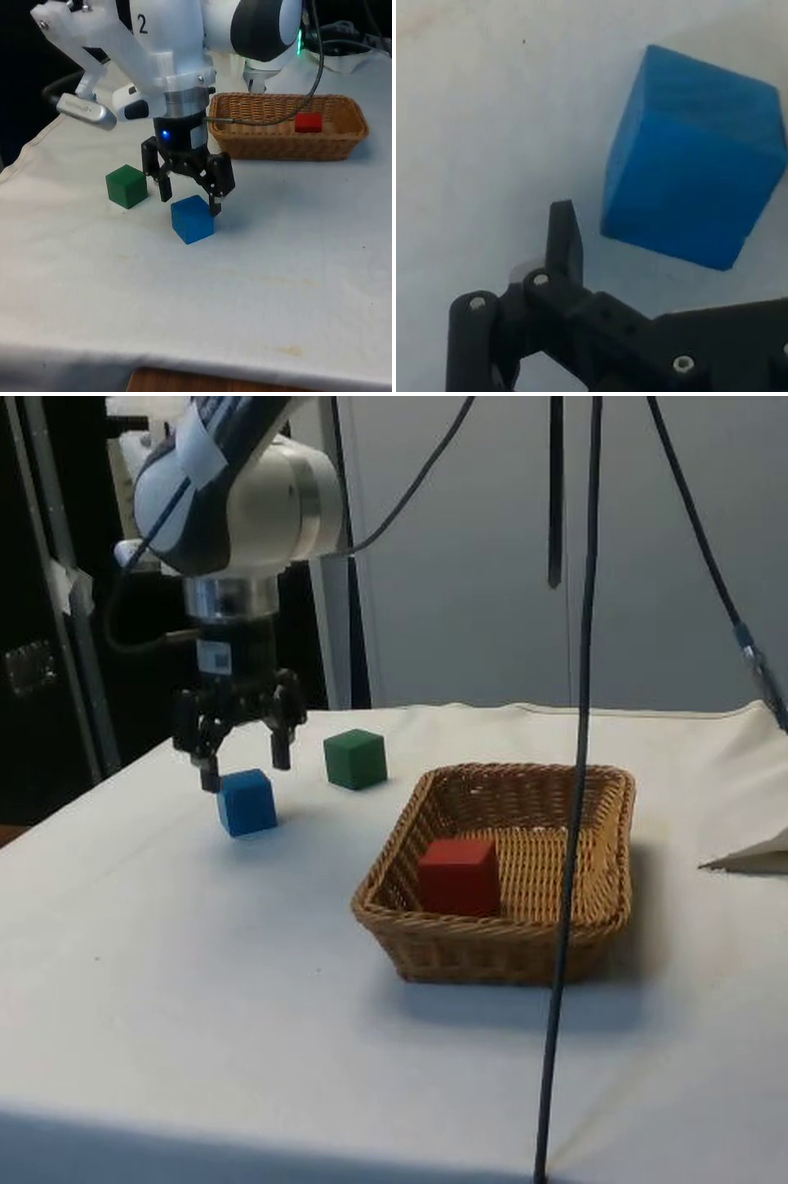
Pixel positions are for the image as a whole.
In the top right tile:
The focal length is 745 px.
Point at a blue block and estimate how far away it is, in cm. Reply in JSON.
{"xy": [696, 156], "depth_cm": 23.2}
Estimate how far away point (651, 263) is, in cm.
32.6
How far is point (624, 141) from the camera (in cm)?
25.1
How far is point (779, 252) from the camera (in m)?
0.317
